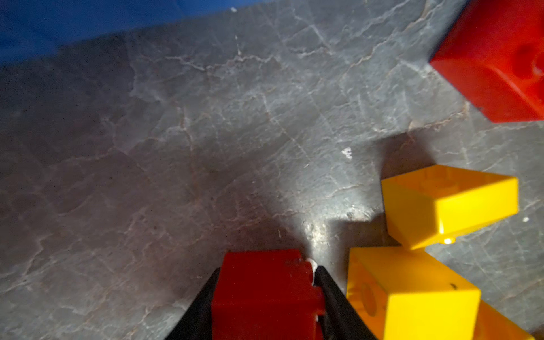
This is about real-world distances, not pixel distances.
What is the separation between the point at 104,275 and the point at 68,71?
3.55 inches

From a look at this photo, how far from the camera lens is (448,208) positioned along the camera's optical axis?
0.069 m

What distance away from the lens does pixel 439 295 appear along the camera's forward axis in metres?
0.074

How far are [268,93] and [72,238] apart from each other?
11.4 centimetres

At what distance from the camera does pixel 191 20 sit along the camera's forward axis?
0.081 meters

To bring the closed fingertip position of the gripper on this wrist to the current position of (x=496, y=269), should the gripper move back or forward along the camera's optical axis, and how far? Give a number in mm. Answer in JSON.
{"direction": "forward", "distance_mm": 18}

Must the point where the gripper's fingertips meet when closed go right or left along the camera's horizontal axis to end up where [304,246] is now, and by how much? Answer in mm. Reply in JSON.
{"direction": "right", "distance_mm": 19}

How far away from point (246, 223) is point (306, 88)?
2.67 inches

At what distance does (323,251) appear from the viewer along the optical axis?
10.2 cm

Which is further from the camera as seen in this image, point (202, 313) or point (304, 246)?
point (304, 246)

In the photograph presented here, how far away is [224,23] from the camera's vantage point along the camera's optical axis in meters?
0.083

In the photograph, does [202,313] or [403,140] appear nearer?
[202,313]

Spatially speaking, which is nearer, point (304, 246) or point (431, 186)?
point (431, 186)

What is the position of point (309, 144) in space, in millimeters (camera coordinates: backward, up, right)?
(-93, 11, 19)

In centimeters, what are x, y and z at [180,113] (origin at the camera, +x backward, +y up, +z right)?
(-8.7, 2.3, -4.1)

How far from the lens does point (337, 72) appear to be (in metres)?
0.089

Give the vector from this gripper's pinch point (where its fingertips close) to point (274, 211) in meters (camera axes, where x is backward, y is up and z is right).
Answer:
(-0.003, 0.031, 0.003)

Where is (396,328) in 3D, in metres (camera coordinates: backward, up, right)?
(-0.075, -0.059, 0.050)

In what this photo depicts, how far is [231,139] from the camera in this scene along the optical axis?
0.090 m

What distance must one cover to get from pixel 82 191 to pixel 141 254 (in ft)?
0.127

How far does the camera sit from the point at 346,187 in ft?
0.321

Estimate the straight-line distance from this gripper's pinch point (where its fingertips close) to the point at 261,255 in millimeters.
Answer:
11

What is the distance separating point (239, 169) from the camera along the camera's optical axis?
0.304 feet

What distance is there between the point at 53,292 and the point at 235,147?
114mm

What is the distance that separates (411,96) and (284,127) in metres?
0.064
